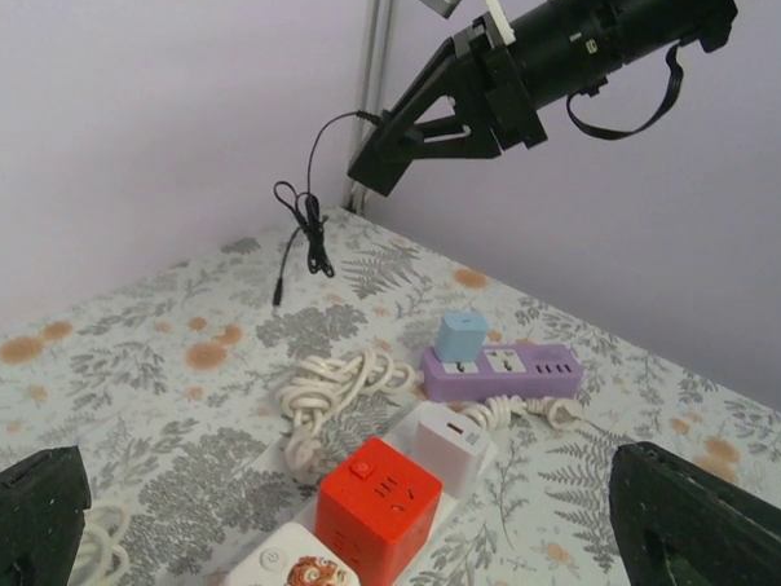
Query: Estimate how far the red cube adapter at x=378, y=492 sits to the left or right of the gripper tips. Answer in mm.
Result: 24 mm to the right
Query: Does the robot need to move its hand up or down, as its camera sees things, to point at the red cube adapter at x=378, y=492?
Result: down
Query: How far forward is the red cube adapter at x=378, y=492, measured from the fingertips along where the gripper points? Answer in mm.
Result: about 187 mm
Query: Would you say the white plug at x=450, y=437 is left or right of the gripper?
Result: right
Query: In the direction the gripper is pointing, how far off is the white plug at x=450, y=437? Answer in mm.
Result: about 244 mm
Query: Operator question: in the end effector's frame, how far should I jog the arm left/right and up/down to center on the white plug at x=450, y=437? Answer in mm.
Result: 79 mm to the right / 205 mm down
